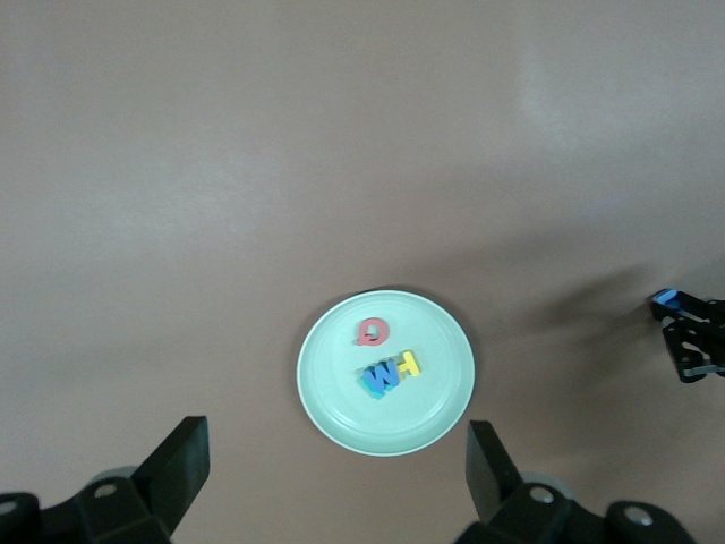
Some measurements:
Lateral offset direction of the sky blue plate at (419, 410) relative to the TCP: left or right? To grasp the sky blue plate at (419, 410), the jaws have to slide right.
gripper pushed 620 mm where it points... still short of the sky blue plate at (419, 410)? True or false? False
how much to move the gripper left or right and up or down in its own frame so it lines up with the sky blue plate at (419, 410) To line the gripper up with the sky blue plate at (419, 410) in its own frame, it should move 74 mm to the right and 129 mm down.
